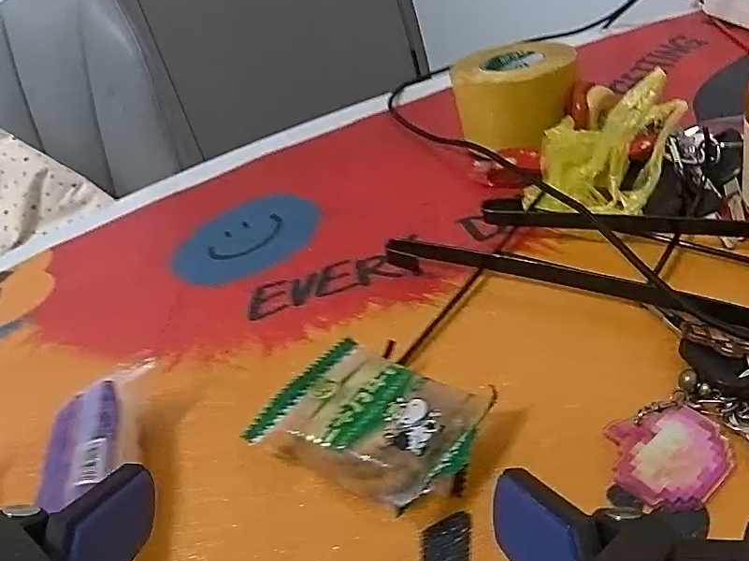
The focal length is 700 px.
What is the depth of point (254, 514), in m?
0.26
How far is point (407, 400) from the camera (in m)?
0.25
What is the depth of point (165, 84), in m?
1.87
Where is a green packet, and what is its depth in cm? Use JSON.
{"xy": [390, 432], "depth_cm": 24.1}
